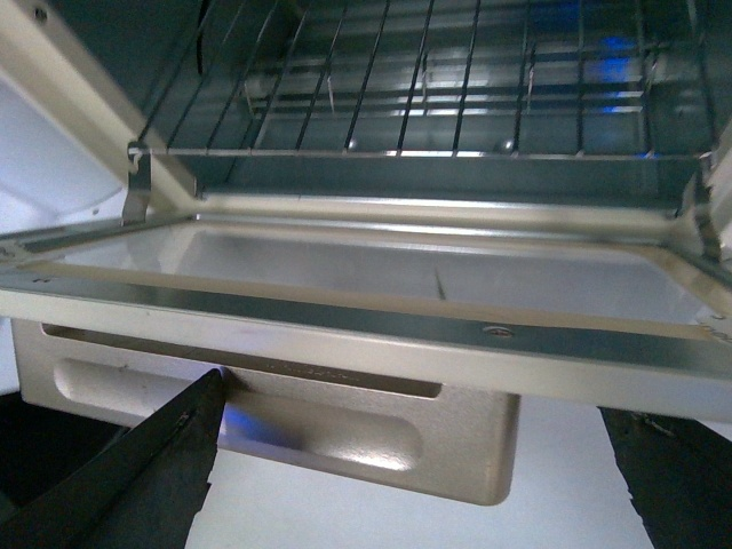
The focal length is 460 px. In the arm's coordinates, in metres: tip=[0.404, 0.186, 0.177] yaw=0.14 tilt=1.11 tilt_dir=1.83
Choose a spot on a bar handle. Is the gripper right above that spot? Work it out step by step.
Bar handle: at (287, 419)
Going straight down, the gripper lands at: (402, 382)
Error right in the image ≈ -0.024 m
Error up in the image ≈ -0.009 m
Image right, in the arm's axes = (cos(yaw), sin(yaw)) = (cos(0.14), sin(0.14)) = (0.990, 0.140)
Image up, in the arm's axes = (-sin(yaw), cos(yaw)) = (-0.140, 0.990)
Move = error right × image right + error up × image up = -0.024 × (0.990, 0.140) + (-0.009) × (-0.140, 0.990) = (-0.022, -0.012) m
Target = tip + move = (0.404, 0.186) + (-0.022, -0.012) = (0.382, 0.174) m
Length of the move = √((-0.022)² + (-0.012)²) = 0.025 m
Lined up (within 0.02 m)? 0.025 ≥ 0.02, so no
